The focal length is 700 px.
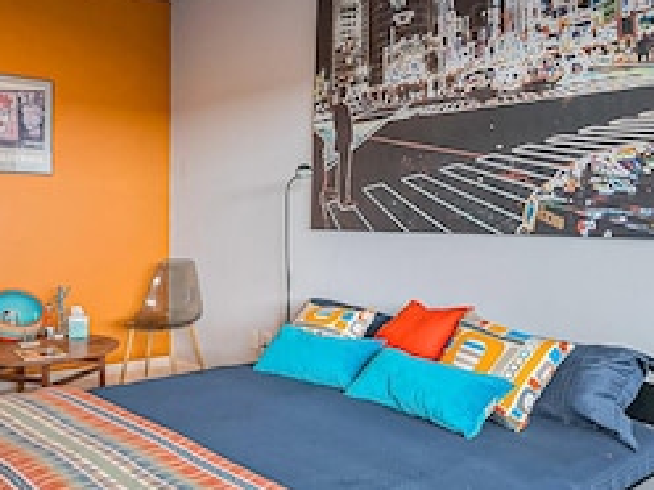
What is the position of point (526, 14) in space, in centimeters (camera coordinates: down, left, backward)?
(-101, -85, -303)

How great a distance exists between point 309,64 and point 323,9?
33 cm

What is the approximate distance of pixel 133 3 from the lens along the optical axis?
5073 millimetres

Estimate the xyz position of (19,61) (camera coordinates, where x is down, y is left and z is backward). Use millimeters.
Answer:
(-1231, 2058, -4536)

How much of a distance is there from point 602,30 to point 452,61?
0.75 m

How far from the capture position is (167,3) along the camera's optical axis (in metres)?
5.28

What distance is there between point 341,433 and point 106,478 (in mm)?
877

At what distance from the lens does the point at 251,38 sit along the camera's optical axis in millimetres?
4539

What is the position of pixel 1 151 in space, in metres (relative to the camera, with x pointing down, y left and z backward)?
(-0.62, 2.15, -4.50)

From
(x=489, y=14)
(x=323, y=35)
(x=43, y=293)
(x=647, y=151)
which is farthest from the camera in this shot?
(x=43, y=293)

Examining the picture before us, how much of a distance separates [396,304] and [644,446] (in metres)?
1.44

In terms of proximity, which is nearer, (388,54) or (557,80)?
(557,80)

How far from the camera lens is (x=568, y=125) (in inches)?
115

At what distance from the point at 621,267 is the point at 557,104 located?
0.71 m

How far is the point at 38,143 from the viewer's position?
4.65m

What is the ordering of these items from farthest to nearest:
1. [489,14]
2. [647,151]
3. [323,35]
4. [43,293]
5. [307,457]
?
[43,293] > [323,35] > [489,14] > [647,151] > [307,457]

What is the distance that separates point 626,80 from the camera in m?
2.73

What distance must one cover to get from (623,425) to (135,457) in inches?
65.3

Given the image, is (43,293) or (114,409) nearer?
(114,409)

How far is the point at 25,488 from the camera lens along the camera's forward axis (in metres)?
1.87

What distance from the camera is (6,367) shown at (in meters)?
4.16

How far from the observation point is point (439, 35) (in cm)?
339

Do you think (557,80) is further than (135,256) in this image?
No
